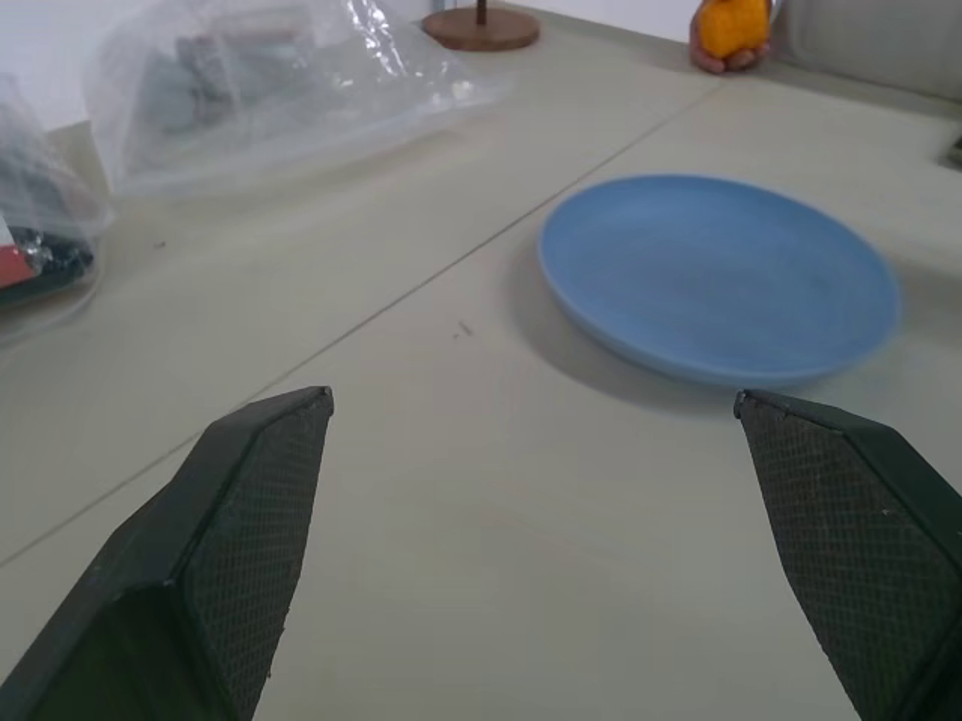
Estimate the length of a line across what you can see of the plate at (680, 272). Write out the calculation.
Physical size ≈ 17.9 cm
Edges: (541, 238), (897, 327)
Apparent size = √((897 − 541)² + (327 − 238)²) = 367 px
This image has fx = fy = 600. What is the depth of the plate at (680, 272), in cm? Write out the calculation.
Depth = focal length × physical size / apparent size = 600 × 17.9 / 367 = 29.3 cm
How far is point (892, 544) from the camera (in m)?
0.07
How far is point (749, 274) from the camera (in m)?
0.34
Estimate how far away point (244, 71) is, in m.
0.45
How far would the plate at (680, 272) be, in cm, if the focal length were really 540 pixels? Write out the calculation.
Depth = focal length × physical size / apparent size = 540 × 17.9 / 367 = 26.3 cm
